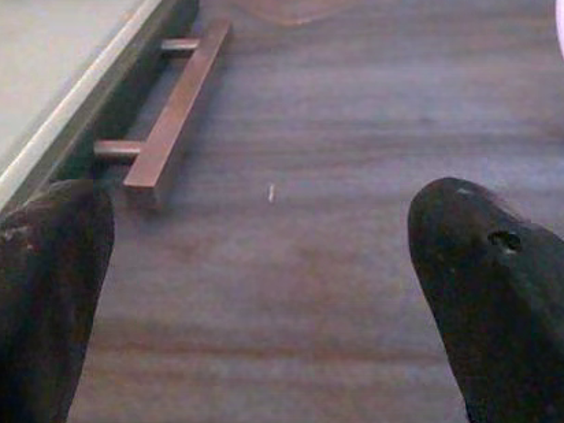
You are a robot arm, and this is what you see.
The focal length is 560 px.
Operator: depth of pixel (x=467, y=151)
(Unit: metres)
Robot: 0.207
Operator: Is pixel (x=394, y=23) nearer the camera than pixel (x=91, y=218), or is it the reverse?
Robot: pixel (x=91, y=218)
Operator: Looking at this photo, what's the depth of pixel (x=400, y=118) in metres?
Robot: 0.224
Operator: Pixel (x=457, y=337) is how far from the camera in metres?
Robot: 0.089
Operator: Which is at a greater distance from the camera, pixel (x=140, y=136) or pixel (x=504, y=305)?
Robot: pixel (x=140, y=136)
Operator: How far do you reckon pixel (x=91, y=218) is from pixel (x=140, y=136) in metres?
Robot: 0.134
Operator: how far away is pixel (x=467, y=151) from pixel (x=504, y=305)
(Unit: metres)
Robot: 0.144
